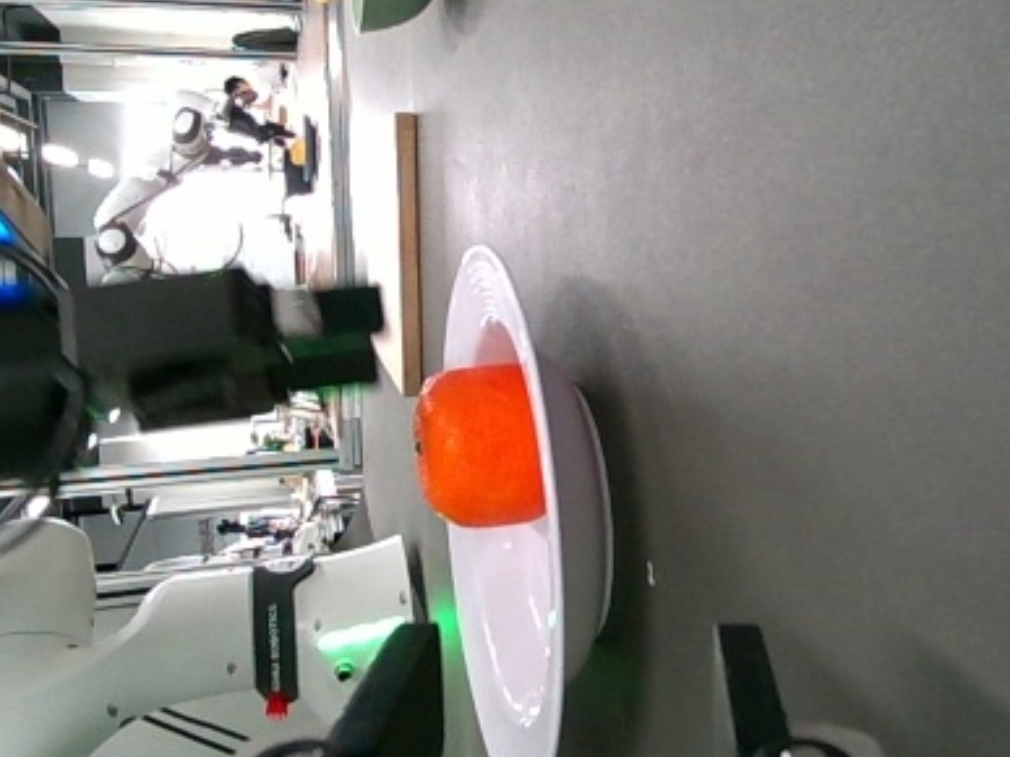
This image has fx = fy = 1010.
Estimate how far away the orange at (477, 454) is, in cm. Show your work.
True size ≈ 6.3 cm
Endpoints: (466, 368), (487, 525)
Size in pixels = sqrt((487 - 466)^2 + (525 - 368)^2) = 158 px
Depth = focal length * true size / size in pixels = 1010 * 6.3 / 158 = 40.3 cm
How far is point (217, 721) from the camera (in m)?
1.008
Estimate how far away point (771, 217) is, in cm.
24.1
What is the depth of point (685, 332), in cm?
29.6
